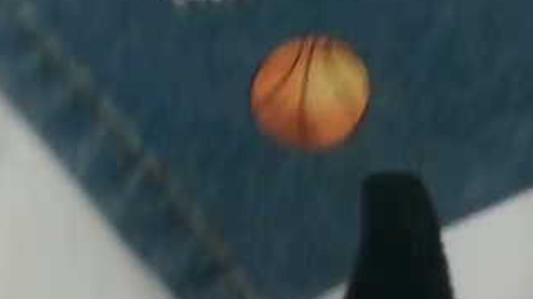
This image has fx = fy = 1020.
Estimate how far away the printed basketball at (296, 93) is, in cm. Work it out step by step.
Real span ≈ 2.7 cm
Opposite edges: (251, 93), (368, 93)
Span in pixels = 368 − 251 = 117 px
Distance from the camera = focal length × real span / span in pixels = 1020 × 2.7 / 117 = 23.5 cm
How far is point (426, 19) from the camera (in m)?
0.235
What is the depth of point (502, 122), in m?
0.240
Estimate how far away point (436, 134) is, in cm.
24.1
